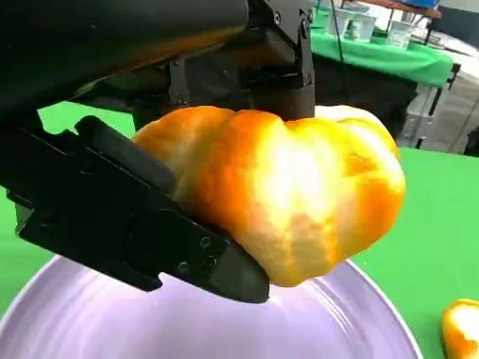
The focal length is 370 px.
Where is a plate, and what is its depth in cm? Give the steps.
Pixel: (89, 325)
Edges: (9, 307), (394, 307)
Span in pixels = 394 - 9 = 385 px
Real span ≈ 18.5 cm
Depth = focal length · real span / span in pixels = 370 · 18.5 / 385 = 17.8 cm
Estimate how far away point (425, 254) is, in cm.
29.3
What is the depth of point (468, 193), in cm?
41.0
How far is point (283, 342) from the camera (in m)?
0.196
